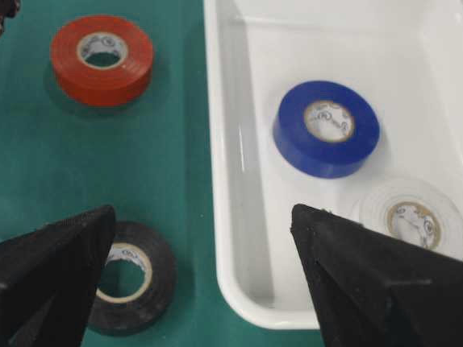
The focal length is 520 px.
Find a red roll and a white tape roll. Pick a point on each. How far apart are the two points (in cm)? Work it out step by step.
Red roll: pixel (117, 84), depth ~ 35.9 cm
White tape roll: pixel (406, 209), depth ~ 34.3 cm
Difference in the image plane ~ 21.1 cm
Depth difference = 35.9 - 34.3 = 1.6 cm
Straight-line distance = sqrt(difference in the image plane**2 + depth difference**2) = sqrt(21.1**2 + 1.6**2) = 21.2 cm
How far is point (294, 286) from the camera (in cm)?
32.4
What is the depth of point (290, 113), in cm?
36.4
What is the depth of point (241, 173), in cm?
35.7
